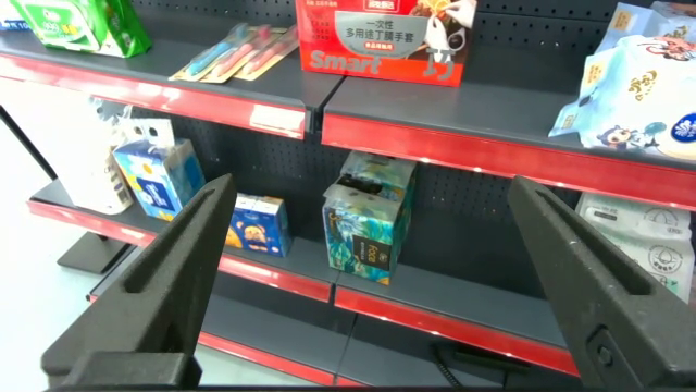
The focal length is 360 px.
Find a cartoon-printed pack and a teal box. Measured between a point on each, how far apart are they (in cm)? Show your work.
Cartoon-printed pack: pixel (632, 114), depth ≈ 34.8 cm
Teal box: pixel (163, 172), depth ≈ 69.6 cm
Offset across the image ≈ 63.7 cm
Depth offset = 69.6 − 34.8 = 34.8 cm
Distance = √(offset across the image² + depth offset²) = √(63.7² + 34.8²) = 72.6 cm
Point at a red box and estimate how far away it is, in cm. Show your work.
Position in the image: (395, 39)
Opposite edges: (300, 43), (470, 43)
Apparent span = 470 − 300 = 170 px
True span ≈ 22.9 cm
Distance = focal length × true span / apparent span = 360 × 22.9 / 170 = 48.5 cm
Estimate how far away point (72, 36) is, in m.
0.552
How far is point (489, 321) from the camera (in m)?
0.665
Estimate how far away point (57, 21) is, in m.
0.542
